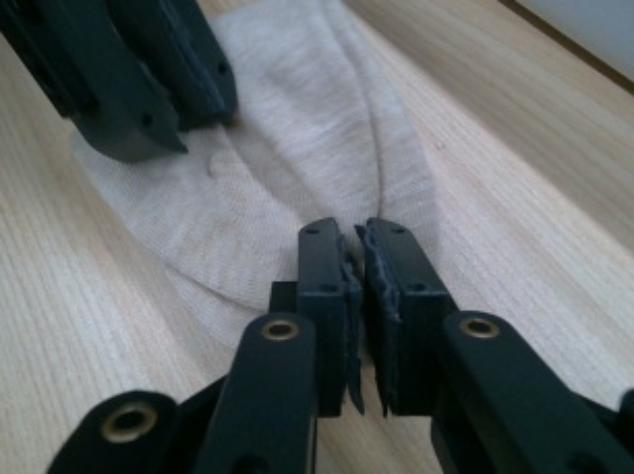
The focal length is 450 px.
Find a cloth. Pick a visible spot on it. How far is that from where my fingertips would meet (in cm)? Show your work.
Where the fingertips would meet: at (347, 251), depth ≈ 11.2 cm
Cloth: at (318, 158), depth ≈ 10.7 cm
Forward = object depth - fingertip depth = 10.7 - 11.2 = -0.5 cm
Right of the fingertips ≈ -0.7 cm
Down from the fingertips ≈ -2.2 cm
Distance = √(forward² + right² + down²) = √((-0.5)² + (-0.7)² + (-2.2)²) = 2.4 cm
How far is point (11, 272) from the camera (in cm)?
12.7
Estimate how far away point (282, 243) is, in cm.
10.6
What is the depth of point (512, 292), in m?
0.116
